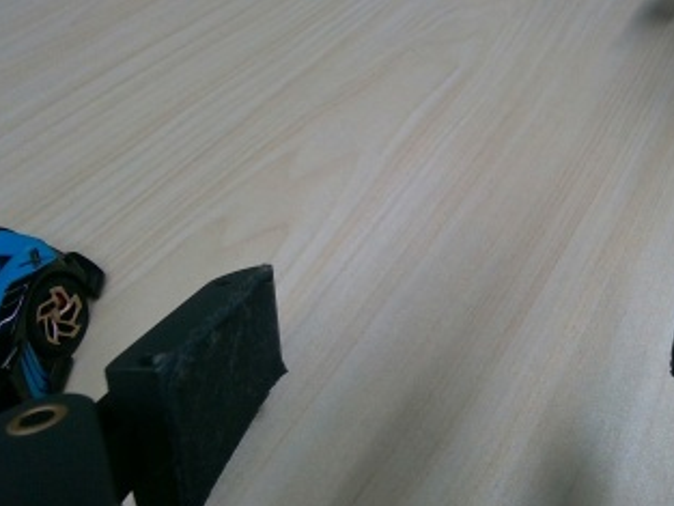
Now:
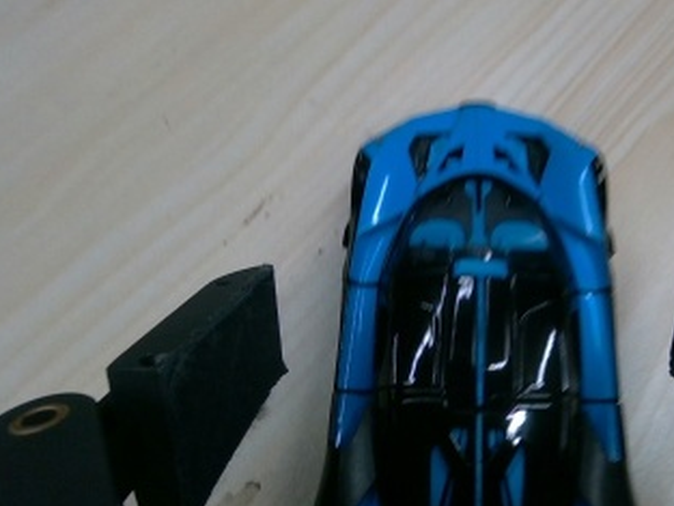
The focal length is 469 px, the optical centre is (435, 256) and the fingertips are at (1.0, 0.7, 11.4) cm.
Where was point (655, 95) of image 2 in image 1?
[210, 204]
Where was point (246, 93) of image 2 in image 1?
out of view
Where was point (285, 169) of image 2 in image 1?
out of view
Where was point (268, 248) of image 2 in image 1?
out of view
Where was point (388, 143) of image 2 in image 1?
out of view
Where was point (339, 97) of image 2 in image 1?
out of view
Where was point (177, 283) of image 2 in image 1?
out of view
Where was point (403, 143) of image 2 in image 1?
out of view
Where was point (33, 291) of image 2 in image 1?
out of view
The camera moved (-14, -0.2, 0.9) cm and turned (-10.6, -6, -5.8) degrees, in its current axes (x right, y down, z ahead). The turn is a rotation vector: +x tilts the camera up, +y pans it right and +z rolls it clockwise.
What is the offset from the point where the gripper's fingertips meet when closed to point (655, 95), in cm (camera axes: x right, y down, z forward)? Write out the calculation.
Match in image 1: (210, 204)
Lens distortion: small
Corrected for the turn = (210, 204) rotated by (10.6, 6, 5.8) degrees = (270, 97)
Parallax in x = 270 - 655 = -385 px
Pixels from centre = 270 - 435 = -165 px
Depth = (focal length * move right - pixels from centre * move ahead) / parallax = (469 * (-14) - (-165) * 0.9) / (-385) = (-6566 - (-148.5)) / (-385) = -6417.5 / (-385) = 16.7 cm
Right of the camera = (x - centre x) * depth / focal length = (655 - 435) * 16.7 / 469 = 7.8 cm
Down from the camera = (y - centre y) * depth / focal length = (95 - 256) * 16.7 / 469 = -5.7 cm
From the fingertips = (right, down, depth) - fingertips = (7.8, -5.7, 16.7) - (1.0, 0.7, 11.4) = (6.8, -6.4, 5.3) cm
Between the fingers? no
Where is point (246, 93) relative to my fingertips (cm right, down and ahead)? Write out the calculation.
Match in image 1: out of view, so can't triangulate
Depth by eye: about 17.6 cm
Right of the camera = (x - centre x) * depth / focal length = (246 - 435) * 17.6 / 469 = -7.1 cm
Down from the camera = (y - centre y) * depth / focal length = (93 - 256) * 17.6 / 469 = -6.1 cm
From the fingertips = (right, down, depth) - fingertips = (-7.1, -6.1, 17.6) - (1.0, 0.7, 11.4) = (-8.1, -6.8, 6.2) cm
Between the fingers? no
